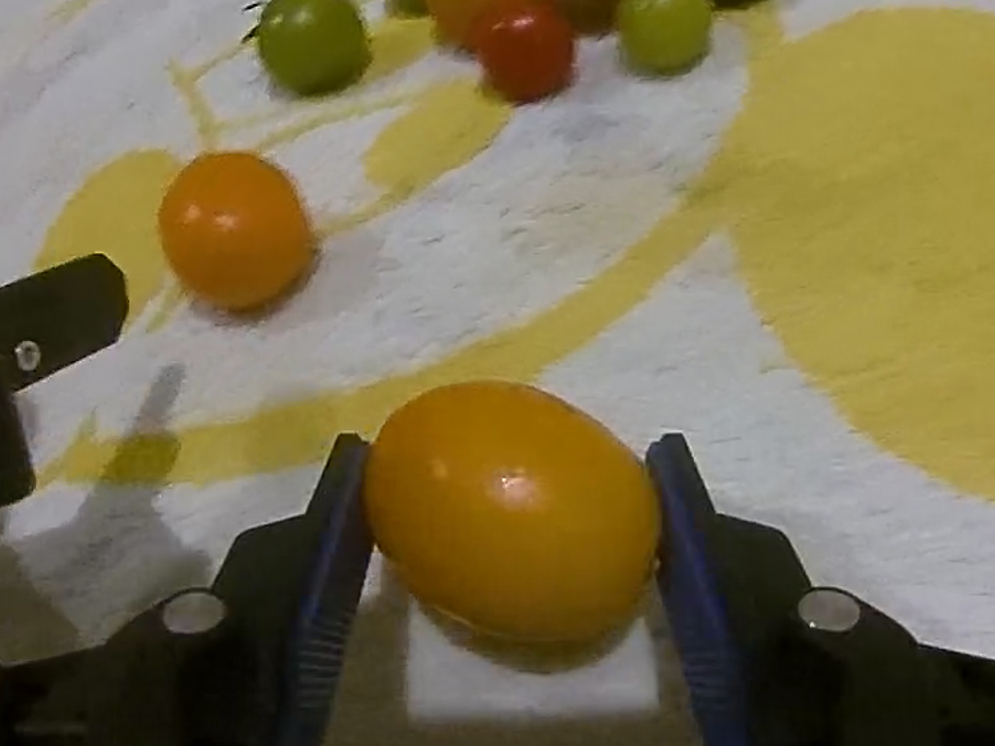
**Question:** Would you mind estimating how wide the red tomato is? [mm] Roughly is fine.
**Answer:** 27 mm.

